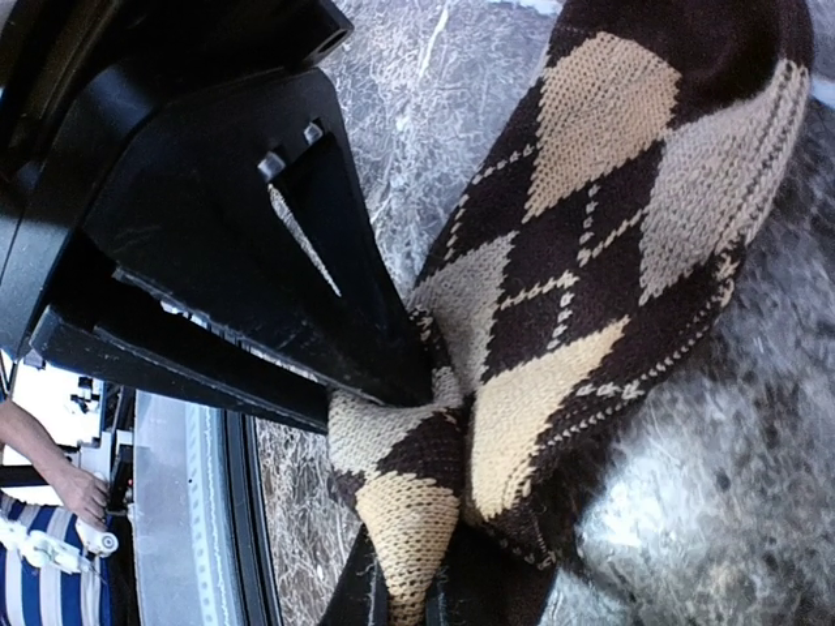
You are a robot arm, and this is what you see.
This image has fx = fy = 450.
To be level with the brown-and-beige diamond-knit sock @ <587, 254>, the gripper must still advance 14 millimetres.
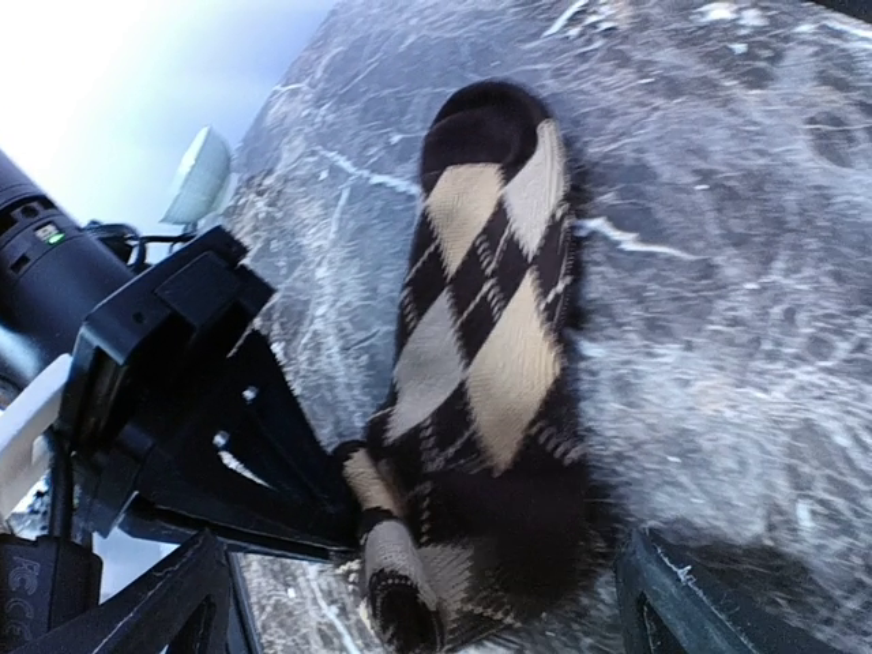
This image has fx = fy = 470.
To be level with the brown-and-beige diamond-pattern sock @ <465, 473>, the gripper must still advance 37 millimetres.
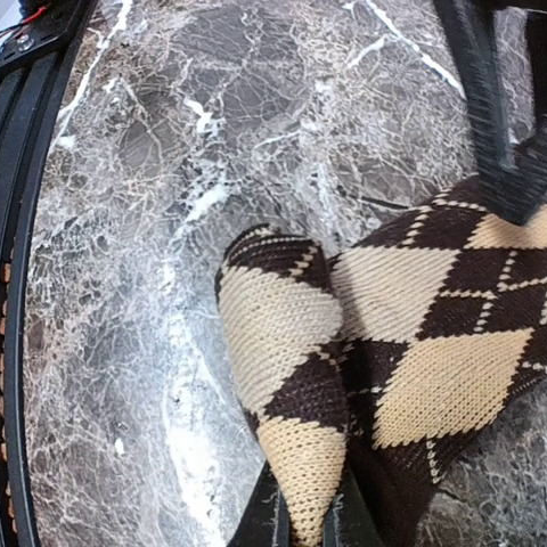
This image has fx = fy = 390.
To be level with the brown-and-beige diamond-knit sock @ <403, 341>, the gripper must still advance 27 millimetres.
